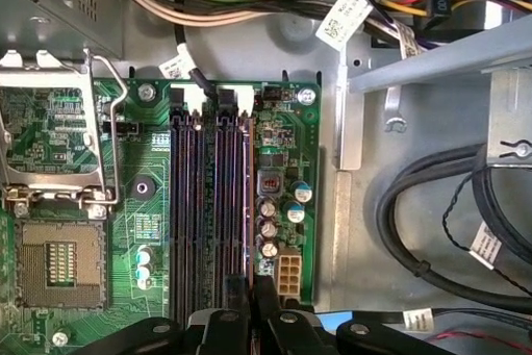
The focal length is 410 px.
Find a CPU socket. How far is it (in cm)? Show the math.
Position in the image: (62, 264)
Edge pixels: (19, 264), (104, 264)
Size in the image = 104 - 19 = 85 px
Real size ≈ 4.0 cm
Depth = focal length × real size / size in the image = 410 × 4.0 / 85 = 19.3 cm
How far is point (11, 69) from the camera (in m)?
0.160
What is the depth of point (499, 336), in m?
0.205
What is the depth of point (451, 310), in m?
0.186
